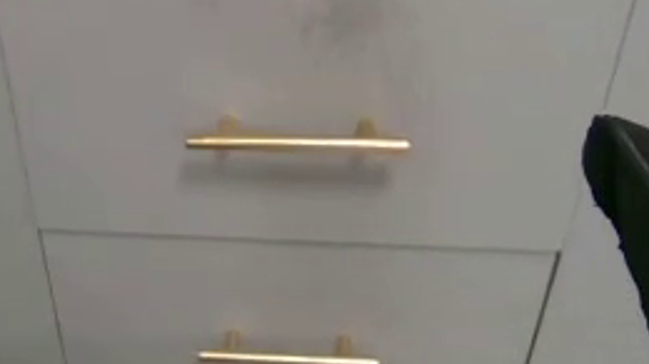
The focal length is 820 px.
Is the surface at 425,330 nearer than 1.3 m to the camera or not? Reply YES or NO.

YES.

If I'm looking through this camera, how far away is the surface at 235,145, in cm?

54.3 cm.

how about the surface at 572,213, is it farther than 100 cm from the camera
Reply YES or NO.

NO.

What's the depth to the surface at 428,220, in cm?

60.5 cm.

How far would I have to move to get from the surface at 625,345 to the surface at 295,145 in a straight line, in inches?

13.2 in.

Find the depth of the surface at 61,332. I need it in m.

0.688 m.

